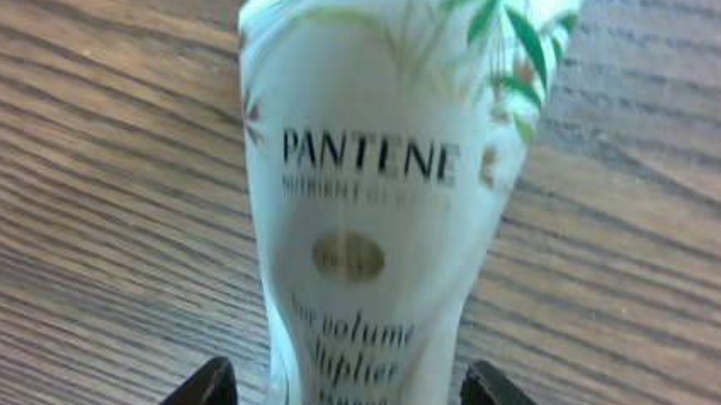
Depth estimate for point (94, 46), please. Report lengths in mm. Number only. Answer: 131
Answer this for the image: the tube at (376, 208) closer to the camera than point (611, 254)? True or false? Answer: True
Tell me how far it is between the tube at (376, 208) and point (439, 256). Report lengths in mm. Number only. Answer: 16
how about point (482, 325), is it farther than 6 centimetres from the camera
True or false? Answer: True
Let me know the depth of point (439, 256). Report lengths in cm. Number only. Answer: 10.3
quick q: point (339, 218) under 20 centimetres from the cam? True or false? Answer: True
